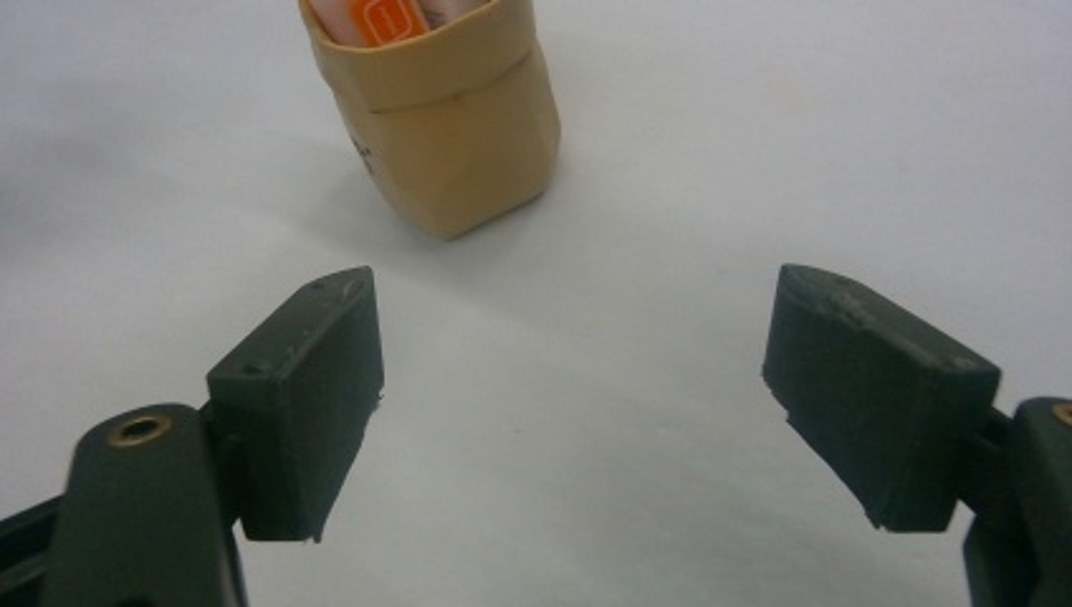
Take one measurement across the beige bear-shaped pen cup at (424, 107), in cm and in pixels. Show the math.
Real size ≈ 6.5 cm
Edges: (347, 126), (546, 79)
Apparent size = √((546 - 347)² + (126 - 79)²) = 204 px
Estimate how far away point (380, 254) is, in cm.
20.5
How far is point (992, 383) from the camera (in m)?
0.067
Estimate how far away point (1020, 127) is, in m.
0.193
